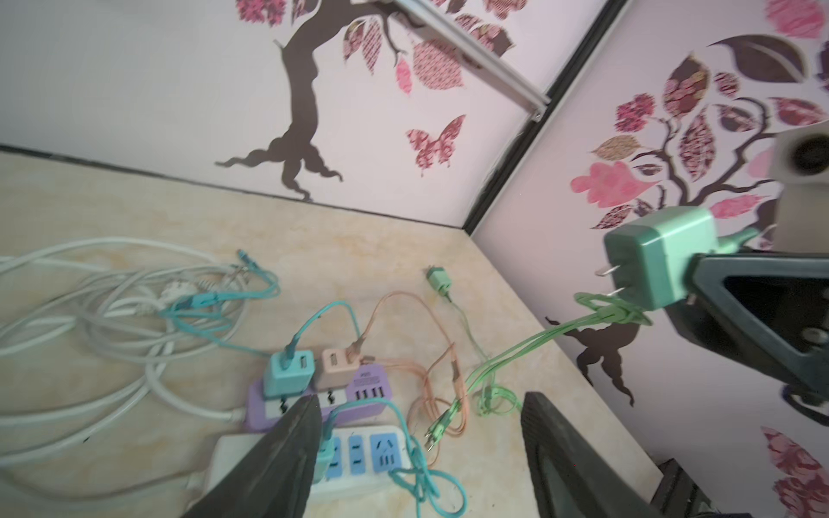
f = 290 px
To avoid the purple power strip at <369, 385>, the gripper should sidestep right.
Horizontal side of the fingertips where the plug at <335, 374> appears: left
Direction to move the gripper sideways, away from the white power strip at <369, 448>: right.
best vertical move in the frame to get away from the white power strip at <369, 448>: up
